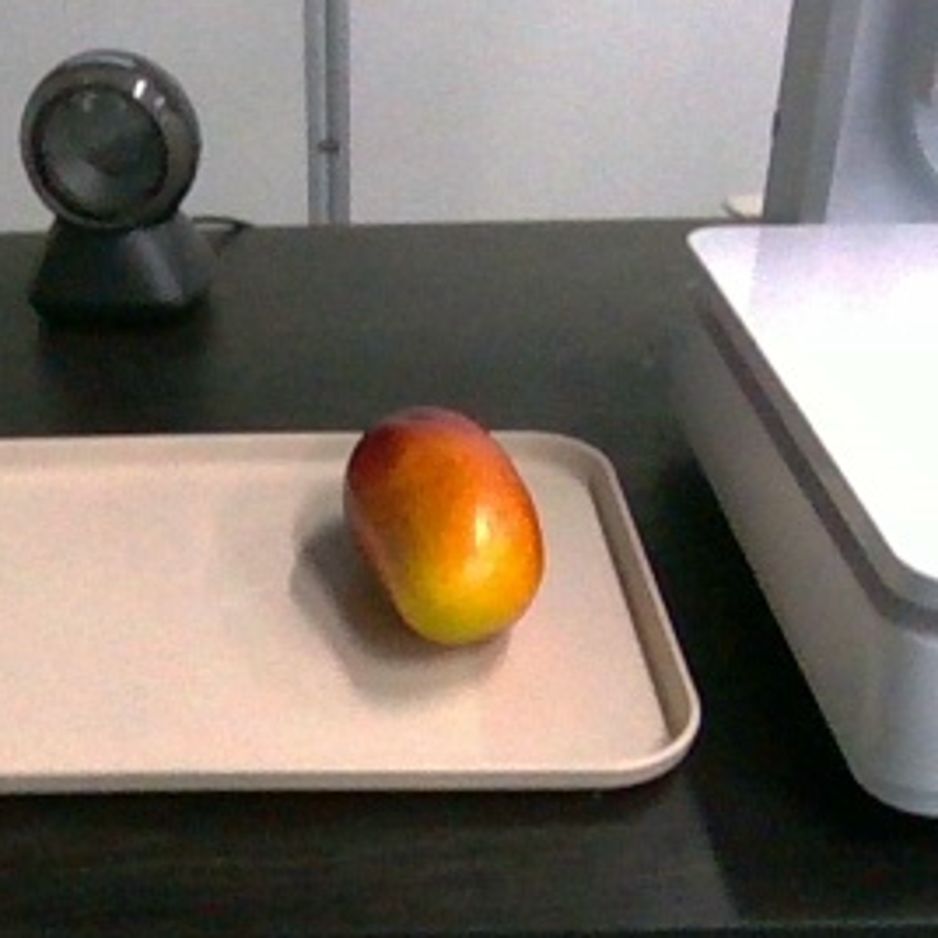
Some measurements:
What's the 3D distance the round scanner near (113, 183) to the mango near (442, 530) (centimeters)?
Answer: 35.5 cm
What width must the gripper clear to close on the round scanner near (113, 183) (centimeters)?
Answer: 8.0 cm
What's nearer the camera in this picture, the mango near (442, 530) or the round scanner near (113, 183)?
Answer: the mango
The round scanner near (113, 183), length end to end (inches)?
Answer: 5.3 in
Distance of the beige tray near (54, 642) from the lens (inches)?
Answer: 19.4 in
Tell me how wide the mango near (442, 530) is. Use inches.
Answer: 2.4 in
